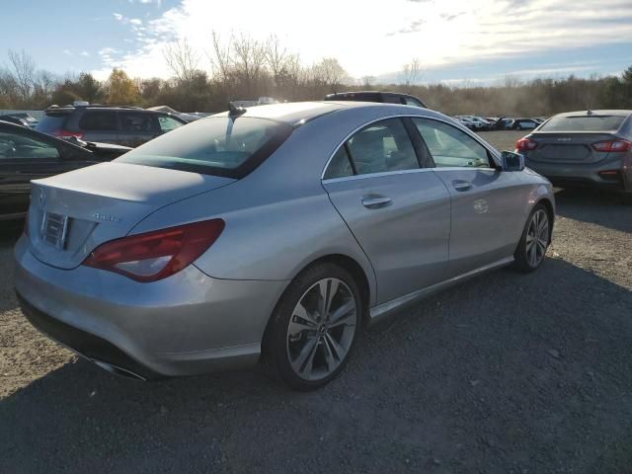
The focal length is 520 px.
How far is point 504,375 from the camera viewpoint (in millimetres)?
3088

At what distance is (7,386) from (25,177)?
356cm

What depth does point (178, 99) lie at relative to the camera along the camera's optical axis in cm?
4984

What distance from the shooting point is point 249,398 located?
2.87m

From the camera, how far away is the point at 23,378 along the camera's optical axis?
3.03 metres

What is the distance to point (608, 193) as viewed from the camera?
8.42 meters

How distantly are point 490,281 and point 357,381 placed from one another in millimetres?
2153

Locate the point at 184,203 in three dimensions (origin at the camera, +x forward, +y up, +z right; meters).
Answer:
(2.40, 0.15, -0.61)

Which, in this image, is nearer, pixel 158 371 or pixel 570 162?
pixel 158 371

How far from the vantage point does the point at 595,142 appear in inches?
299

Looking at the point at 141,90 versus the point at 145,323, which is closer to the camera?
the point at 145,323

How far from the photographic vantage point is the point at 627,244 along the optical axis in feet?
19.3

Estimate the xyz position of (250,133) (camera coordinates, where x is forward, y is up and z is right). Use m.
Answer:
(3.06, 0.61, -0.39)

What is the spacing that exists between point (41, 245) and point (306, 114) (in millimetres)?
1660

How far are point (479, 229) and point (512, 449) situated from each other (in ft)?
6.19

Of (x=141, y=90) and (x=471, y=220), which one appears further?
(x=141, y=90)

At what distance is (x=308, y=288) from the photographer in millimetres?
2729

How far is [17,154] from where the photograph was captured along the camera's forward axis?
5.88m

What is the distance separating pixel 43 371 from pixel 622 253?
18.0 feet

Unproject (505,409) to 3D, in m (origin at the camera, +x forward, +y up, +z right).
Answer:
(2.76, -0.92, 1.00)

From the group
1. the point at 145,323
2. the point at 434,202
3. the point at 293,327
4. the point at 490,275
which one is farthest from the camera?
the point at 490,275

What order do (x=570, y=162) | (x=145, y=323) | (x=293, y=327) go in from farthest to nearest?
1. (x=570, y=162)
2. (x=293, y=327)
3. (x=145, y=323)

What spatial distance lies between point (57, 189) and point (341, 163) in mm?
1537
